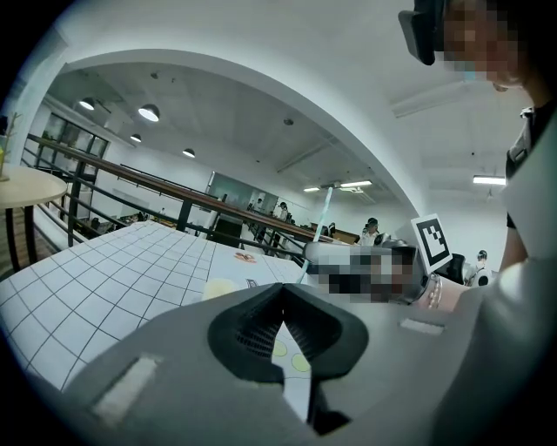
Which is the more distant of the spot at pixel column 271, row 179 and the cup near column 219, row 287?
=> the spot at pixel column 271, row 179
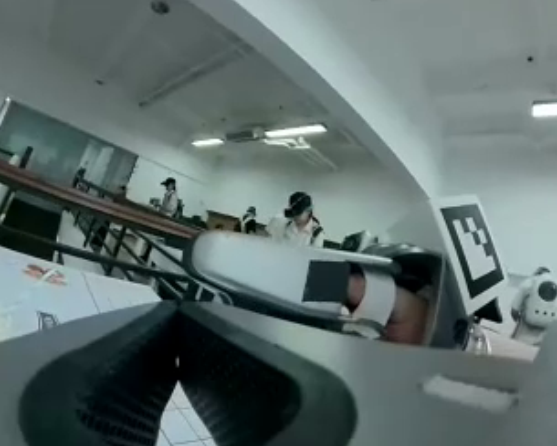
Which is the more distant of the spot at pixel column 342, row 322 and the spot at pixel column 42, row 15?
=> the spot at pixel column 42, row 15
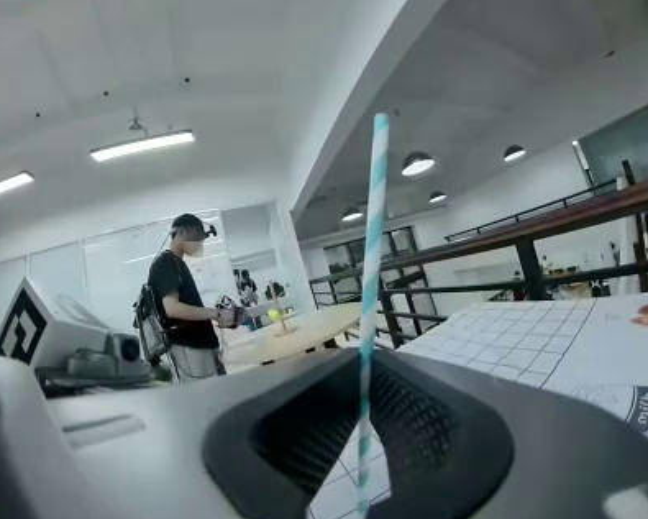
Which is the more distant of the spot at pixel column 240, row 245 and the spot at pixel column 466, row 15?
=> the spot at pixel column 240, row 245
